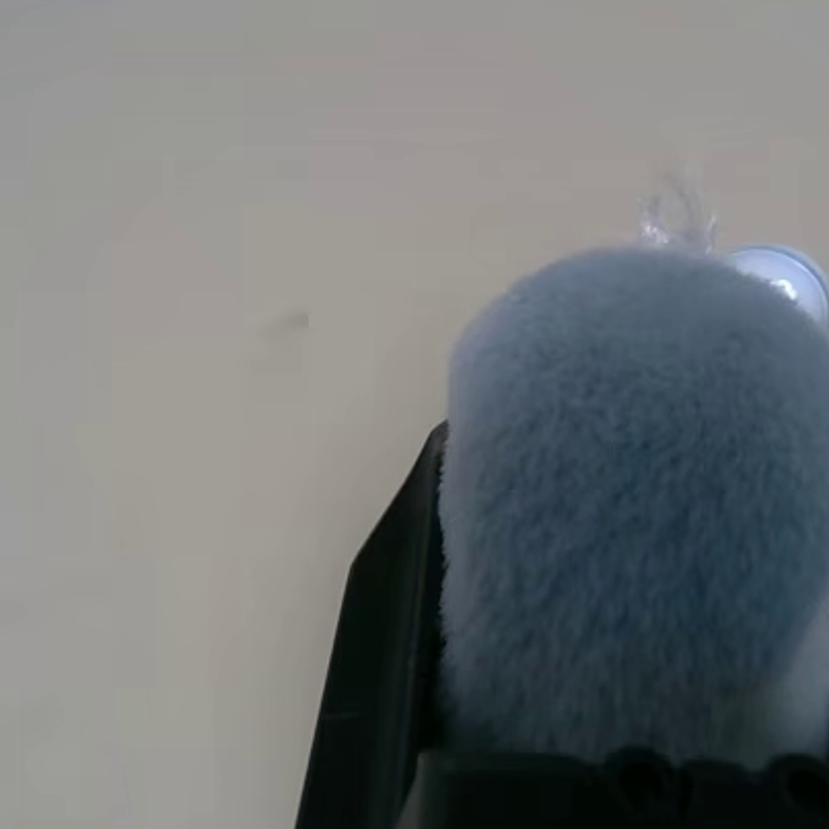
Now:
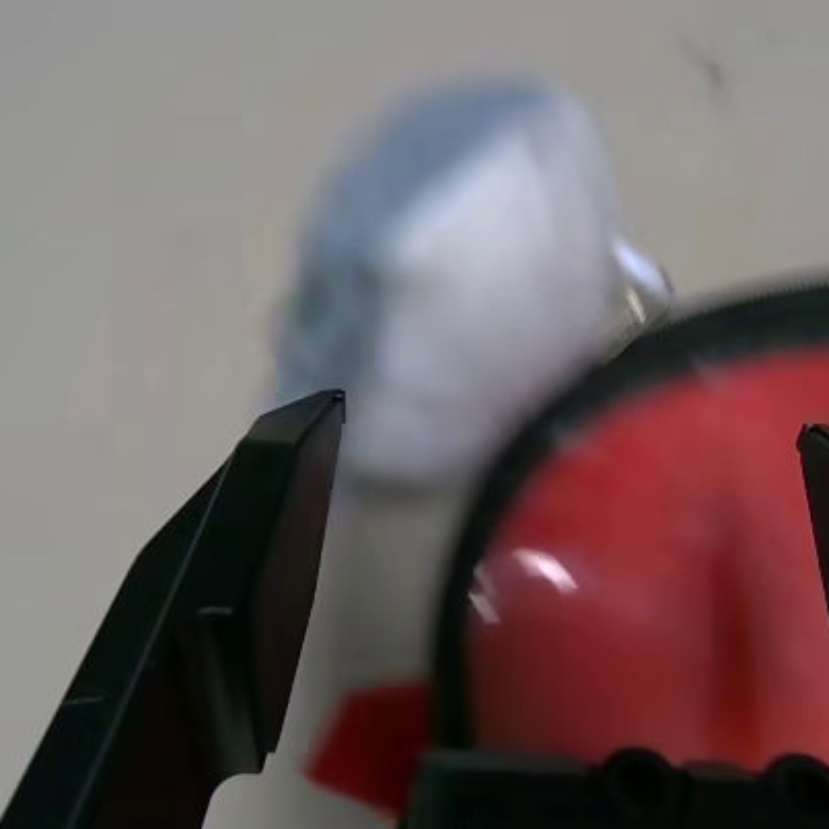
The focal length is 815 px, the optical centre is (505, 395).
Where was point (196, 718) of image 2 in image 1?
on the gripper
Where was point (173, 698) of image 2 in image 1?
on the gripper
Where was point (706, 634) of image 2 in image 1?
out of view
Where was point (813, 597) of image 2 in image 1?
out of view
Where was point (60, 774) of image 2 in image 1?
on the gripper
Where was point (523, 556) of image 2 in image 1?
out of view
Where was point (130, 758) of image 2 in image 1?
on the gripper
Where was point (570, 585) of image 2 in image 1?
out of view
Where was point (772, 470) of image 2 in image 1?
out of view
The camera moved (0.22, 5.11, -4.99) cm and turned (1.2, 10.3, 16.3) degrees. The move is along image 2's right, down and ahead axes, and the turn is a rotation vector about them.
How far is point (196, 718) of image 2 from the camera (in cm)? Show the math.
Same point in image 1: it moves with the camera, so can't triangulate
Depth by eye ≈ 8.1 cm
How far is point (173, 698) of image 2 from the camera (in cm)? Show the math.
Same point in image 1: it moves with the camera, so can't triangulate
Depth by eye ≈ 7.5 cm
